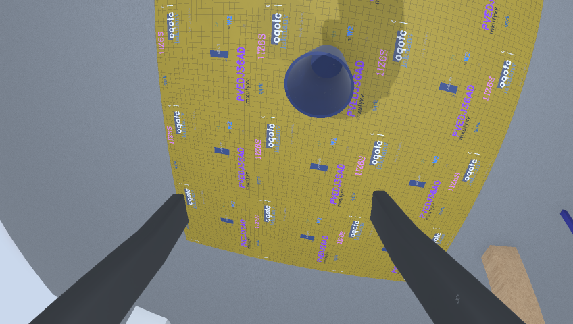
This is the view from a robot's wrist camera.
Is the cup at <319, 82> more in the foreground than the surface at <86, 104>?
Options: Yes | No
Yes

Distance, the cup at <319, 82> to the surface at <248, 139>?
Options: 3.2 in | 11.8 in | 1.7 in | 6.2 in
6.2 in

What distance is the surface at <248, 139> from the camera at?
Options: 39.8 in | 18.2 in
18.2 in

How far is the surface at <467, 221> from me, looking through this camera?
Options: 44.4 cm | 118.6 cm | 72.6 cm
118.6 cm

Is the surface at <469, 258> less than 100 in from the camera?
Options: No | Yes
Yes

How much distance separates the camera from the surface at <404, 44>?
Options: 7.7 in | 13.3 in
13.3 in

